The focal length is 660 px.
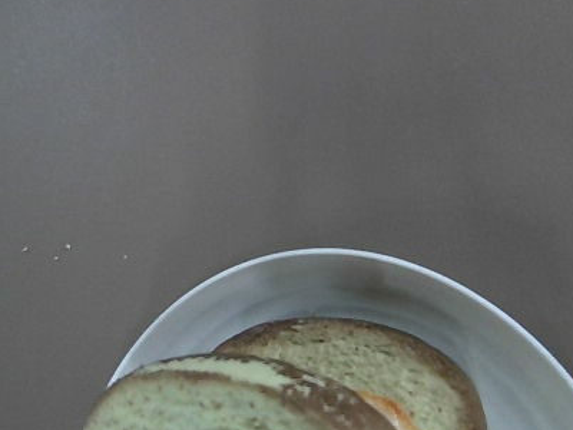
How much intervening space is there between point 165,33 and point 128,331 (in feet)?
0.47

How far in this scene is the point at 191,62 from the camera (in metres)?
0.31

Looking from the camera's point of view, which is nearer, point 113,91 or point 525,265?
point 525,265

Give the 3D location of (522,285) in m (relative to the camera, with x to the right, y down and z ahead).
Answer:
(0.080, 0.024, 0.224)

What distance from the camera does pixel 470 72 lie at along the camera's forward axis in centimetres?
24.5

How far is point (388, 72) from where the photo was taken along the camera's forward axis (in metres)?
0.26

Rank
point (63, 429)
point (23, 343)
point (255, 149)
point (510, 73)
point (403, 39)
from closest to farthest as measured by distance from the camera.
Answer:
point (510, 73), point (403, 39), point (255, 149), point (63, 429), point (23, 343)

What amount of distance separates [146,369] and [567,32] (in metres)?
0.18

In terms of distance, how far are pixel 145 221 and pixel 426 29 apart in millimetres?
149

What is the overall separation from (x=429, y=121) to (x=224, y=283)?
99mm

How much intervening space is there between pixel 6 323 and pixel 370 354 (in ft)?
0.67

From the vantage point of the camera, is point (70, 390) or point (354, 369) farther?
point (70, 390)

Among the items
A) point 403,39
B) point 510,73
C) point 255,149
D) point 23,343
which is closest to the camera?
point 510,73

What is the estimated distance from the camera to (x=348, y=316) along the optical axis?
24.1 cm

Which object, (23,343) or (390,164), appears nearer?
(390,164)

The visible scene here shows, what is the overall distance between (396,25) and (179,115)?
0.11 metres

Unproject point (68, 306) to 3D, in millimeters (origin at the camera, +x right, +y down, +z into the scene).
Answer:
(-105, 44, 319)

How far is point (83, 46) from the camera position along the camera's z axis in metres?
0.34

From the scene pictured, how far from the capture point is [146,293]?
298mm

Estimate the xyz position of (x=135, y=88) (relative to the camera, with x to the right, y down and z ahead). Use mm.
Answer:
(-73, -61, 322)

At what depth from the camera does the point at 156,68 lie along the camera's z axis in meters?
0.32

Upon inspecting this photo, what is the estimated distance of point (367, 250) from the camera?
0.829 feet

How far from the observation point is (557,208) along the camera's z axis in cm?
22.3
